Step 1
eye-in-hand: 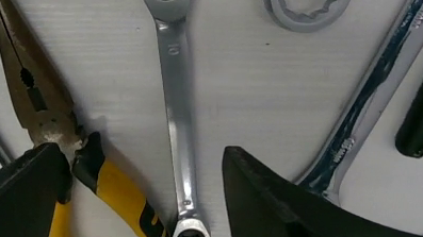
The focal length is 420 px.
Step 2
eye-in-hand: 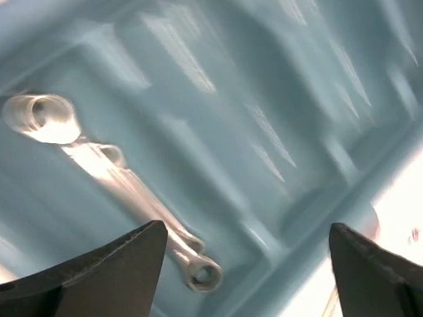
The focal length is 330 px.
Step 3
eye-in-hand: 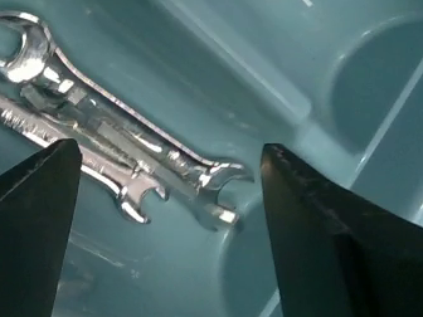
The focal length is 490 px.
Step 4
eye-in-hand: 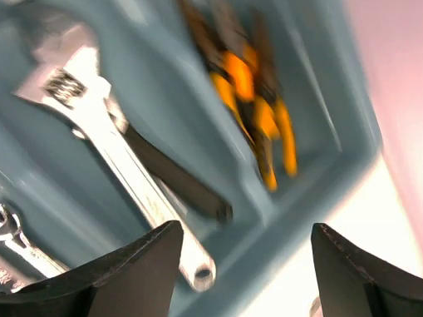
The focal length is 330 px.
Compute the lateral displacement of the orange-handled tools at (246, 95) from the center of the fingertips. left 0.7 cm
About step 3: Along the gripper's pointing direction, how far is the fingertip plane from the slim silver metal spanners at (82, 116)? 5.6 cm
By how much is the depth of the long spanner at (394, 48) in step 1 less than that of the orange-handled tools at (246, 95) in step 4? 13.2 cm
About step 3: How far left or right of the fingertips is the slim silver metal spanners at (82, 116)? left 4.4 cm
